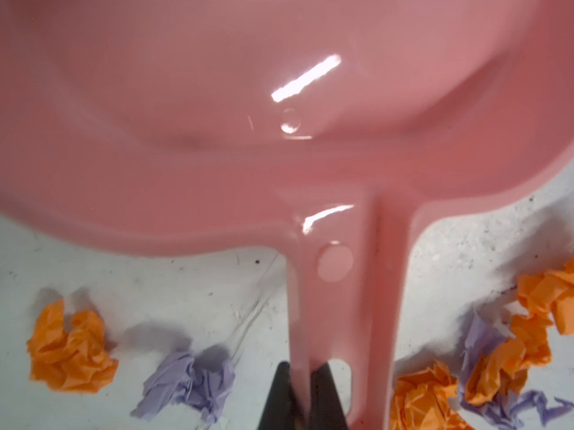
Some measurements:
### Which has more distance from the camera: pixel (397, 272) or pixel (155, 291)? Reply in plain English.
pixel (155, 291)

### Which has more distance from the camera: pixel (414, 84) or pixel (110, 409)? Reply in plain English.
pixel (110, 409)

### Which has more distance from the camera: pixel (326, 271) or pixel (508, 415)? Reply in plain English.
pixel (508, 415)

### In the actual world, pixel (414, 84) is how far from pixel (246, 50)? Report lengths in centimeters. Reply in plain English.
They're about 4.9 cm apart.

